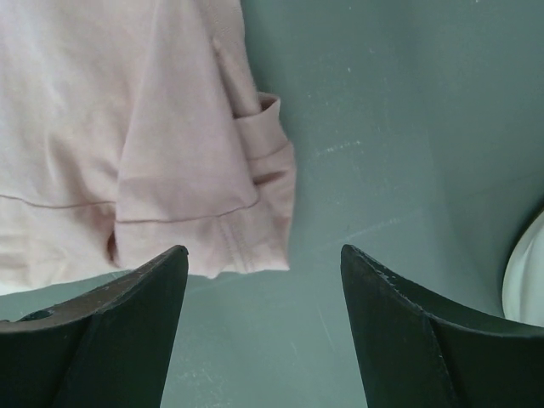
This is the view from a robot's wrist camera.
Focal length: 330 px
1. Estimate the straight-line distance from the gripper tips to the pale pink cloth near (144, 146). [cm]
8.8 cm
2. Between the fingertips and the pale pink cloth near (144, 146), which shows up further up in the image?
the pale pink cloth near (144, 146)
